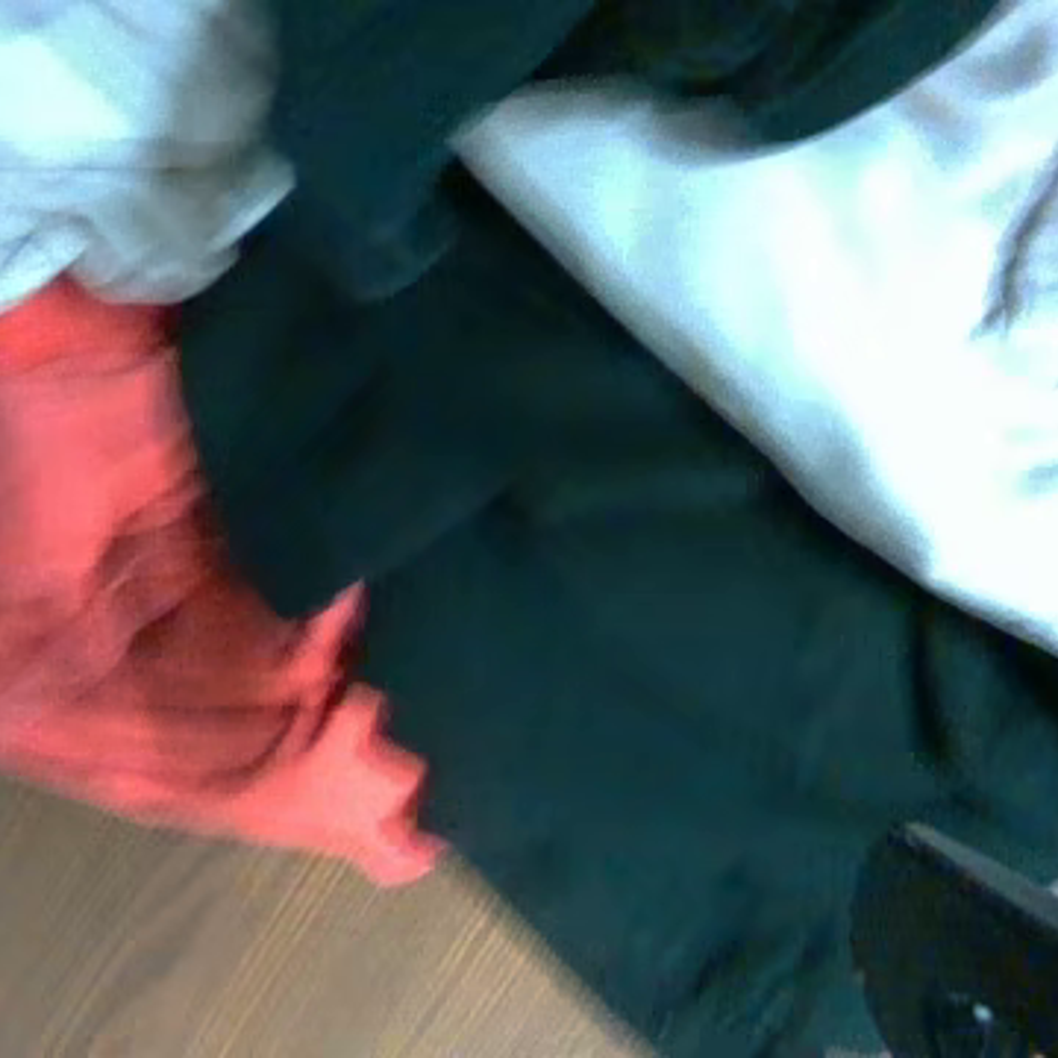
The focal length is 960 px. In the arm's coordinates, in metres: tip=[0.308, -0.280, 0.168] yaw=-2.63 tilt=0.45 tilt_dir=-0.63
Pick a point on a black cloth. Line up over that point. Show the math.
Black cloth: pixel (695, 700)
Where the gripper would land: (523, 665)
Offset right in the image ≈ 0.039 m
Offset up in the image ≈ -0.010 m
Image right, in the arm's axes = (cos(yaw), sin(yaw)) = (cos(-2.63), sin(-2.63)) = (-0.872, -0.490)
Image up, in the arm's axes = (-sin(yaw), cos(yaw)) = (0.490, -0.872)
Move = offset right · image right + offset up · image up = 0.039 · (-0.872, -0.490) + (-0.010) · (0.490, -0.872) = (-0.039, -0.010) m
Goal = tip + move = (0.308, -0.280) + (-0.039, -0.010) = (0.269, -0.290) m
Distance to move = √((-0.039)² + (-0.010)²) = 0.040 m
Lined up before the move (within 0.02 m)? 0.040 ≥ 0.02, so no
